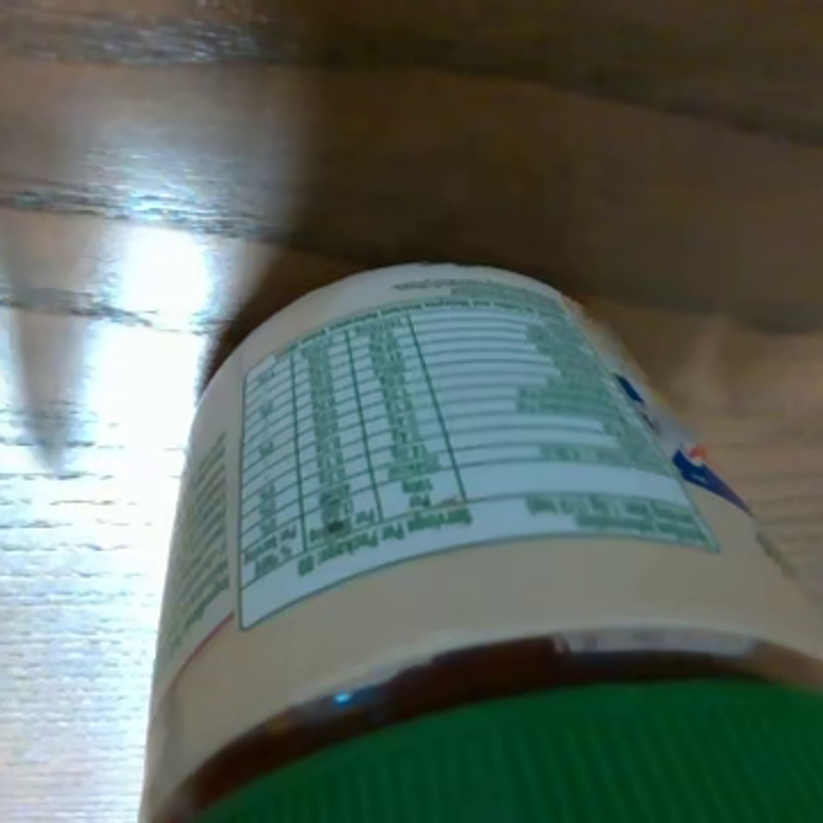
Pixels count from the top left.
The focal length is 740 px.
If the picture were mirrored vertically, on which side of the printed label seen at x=446, y=433 would the green ribbed lid seen at x=691, y=750 show up, left or right?
a: left
b: right
Answer:
b: right
Suppose the printed label seen at x=446, y=433 gets packed so it sits right over the green ribbed lid seen at x=691, y=750. In the photo, does the printed label seen at x=446, y=433 move right or left?
a: left
b: right
Answer:
b: right
